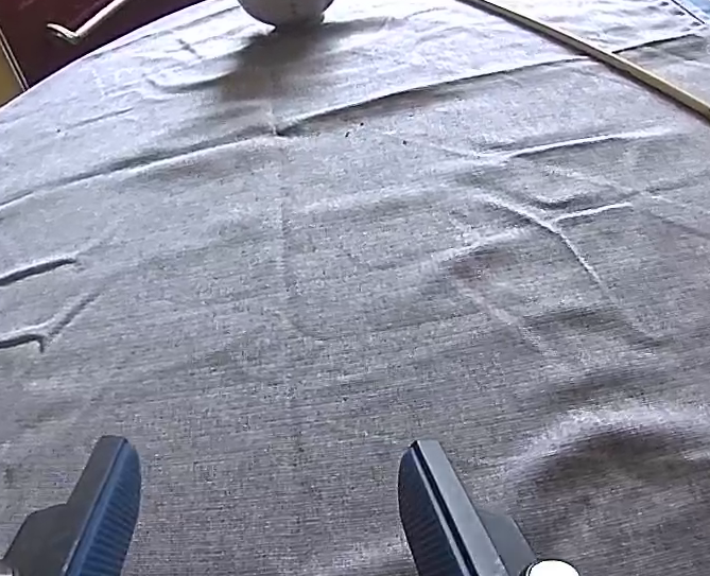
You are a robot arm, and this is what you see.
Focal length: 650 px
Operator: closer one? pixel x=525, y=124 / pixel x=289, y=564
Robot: pixel x=289, y=564
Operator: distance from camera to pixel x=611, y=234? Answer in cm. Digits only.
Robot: 33.4
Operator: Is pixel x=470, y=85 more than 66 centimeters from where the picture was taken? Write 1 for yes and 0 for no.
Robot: 0
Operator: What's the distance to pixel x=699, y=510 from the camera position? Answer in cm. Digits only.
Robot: 21.6
